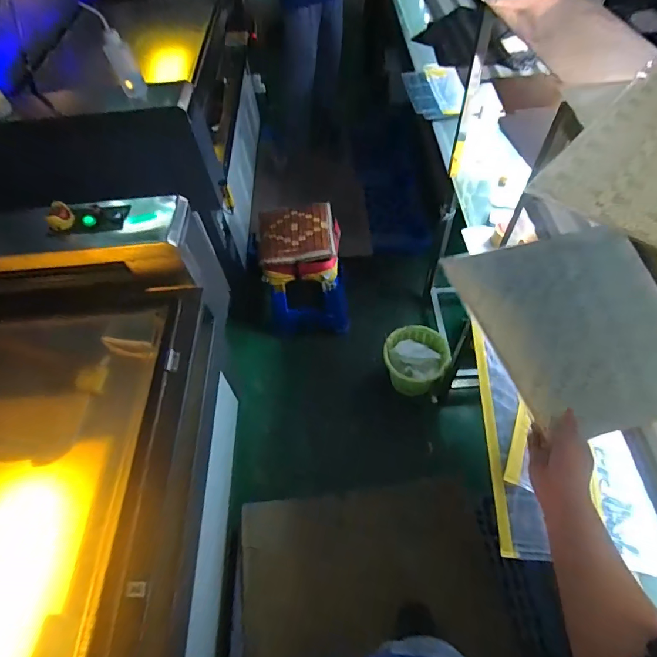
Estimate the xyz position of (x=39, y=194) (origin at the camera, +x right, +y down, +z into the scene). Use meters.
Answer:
(-1.080, -0.500, 1.516)

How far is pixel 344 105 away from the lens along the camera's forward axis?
202.4 cm

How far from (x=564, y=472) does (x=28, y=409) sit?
1202 millimetres

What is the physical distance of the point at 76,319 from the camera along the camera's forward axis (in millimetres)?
1294

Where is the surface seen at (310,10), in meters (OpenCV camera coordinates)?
(-0.083, -1.477, 1.868)

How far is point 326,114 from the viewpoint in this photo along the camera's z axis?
2085mm

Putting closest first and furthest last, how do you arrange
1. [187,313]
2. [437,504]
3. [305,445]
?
[187,313]
[437,504]
[305,445]

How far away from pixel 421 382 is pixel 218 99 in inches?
55.09

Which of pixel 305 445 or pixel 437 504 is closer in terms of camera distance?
pixel 437 504

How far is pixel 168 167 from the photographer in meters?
1.374

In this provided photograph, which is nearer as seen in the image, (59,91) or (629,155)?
(629,155)

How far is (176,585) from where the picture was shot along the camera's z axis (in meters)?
0.770

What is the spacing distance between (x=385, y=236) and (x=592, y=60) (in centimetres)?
146.4

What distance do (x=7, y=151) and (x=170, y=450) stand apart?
4.130 feet

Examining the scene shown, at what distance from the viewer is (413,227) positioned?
2.178m

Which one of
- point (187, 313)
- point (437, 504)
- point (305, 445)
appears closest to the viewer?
point (187, 313)

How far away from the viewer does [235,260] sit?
73.76 inches

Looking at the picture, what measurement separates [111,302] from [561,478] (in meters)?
1.345

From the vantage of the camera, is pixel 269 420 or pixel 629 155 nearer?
pixel 629 155

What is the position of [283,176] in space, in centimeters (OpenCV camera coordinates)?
(-23.9, -81.7, 216.5)

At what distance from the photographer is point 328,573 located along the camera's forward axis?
1.374 metres

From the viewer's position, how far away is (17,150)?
136.5cm

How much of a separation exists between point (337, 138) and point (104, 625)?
6.867 feet
